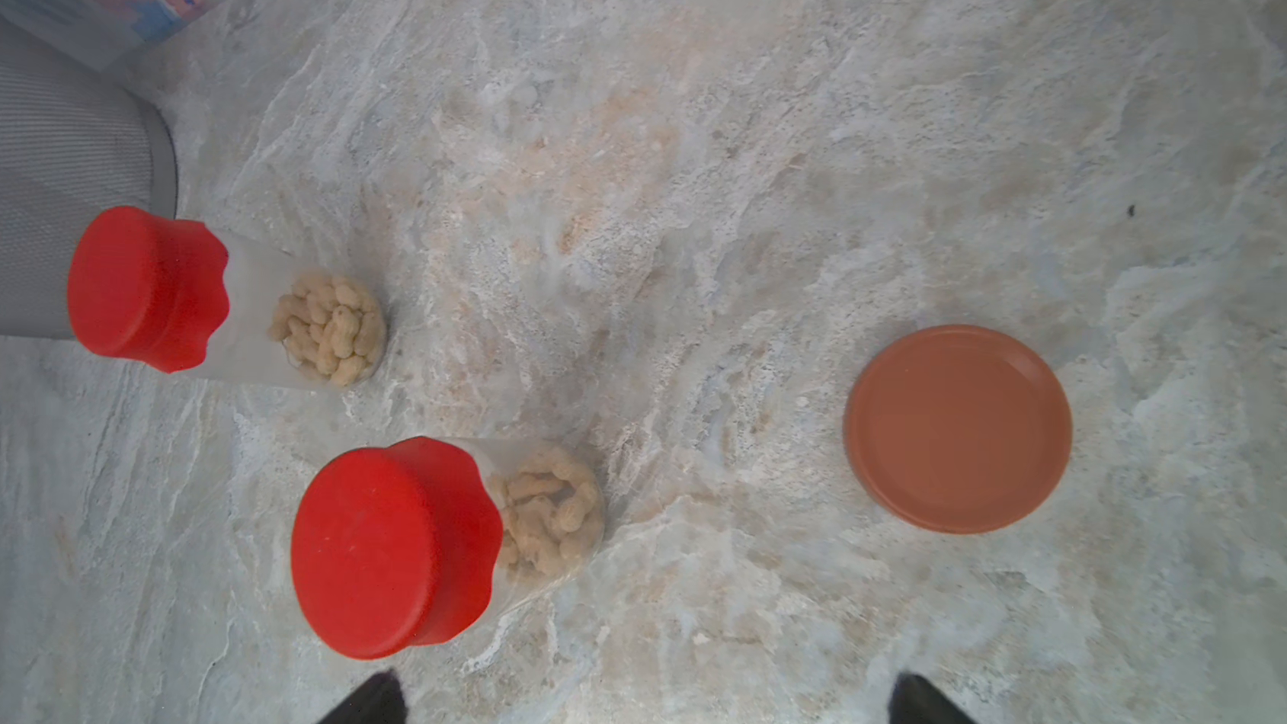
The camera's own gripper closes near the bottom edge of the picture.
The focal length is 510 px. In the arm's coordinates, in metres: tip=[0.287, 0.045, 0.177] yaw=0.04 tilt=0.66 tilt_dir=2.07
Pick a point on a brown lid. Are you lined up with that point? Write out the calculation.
Brown lid: pixel (957, 422)
Spot straight below the gripper: (766, 561)
Error right in the picture ~ 0.081 m
Error up in the picture ~ 0.060 m
Picture right, in the arm's axes = (cos(yaw), sin(yaw)) = (cos(0.04), sin(0.04)) = (0.999, 0.040)
Picture up, in the arm's axes = (-sin(yaw), cos(yaw)) = (-0.040, 0.999)
Move = error right * picture right + error up * picture up = 0.081 * (0.999, 0.040) + 0.060 * (-0.040, 0.999) = (0.079, 0.063) m
Target = tip + move = (0.287, 0.045) + (0.079, 0.063) = (0.366, 0.108) m
Distance to move = sqrt(0.079**2 + 0.063**2) = 0.101 m
Lined up (within 0.02 m)? 0.101 >= 0.02, so no
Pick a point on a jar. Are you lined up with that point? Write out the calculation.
Jar: pixel (439, 530)
Spot straight below the gripper: (766, 561)
Error right in the picture ~ -0.086 m
Error up in the picture ~ 0.022 m
Picture right, in the arm's axes = (cos(yaw), sin(yaw)) = (cos(0.04), sin(0.04)) = (0.999, 0.040)
Picture up, in the arm's axes = (-sin(yaw), cos(yaw)) = (-0.040, 0.999)
Move = error right * picture right + error up * picture up = -0.086 * (0.999, 0.040) + 0.022 * (-0.040, 0.999) = (-0.087, 0.019) m
Target = tip + move = (0.287, 0.045) + (-0.087, 0.019) = (0.200, 0.064) m
Distance to move = sqrt((-0.087)**2 + 0.019**2) = 0.089 m
Lined up (within 0.02 m)? 0.089 >= 0.02, so no
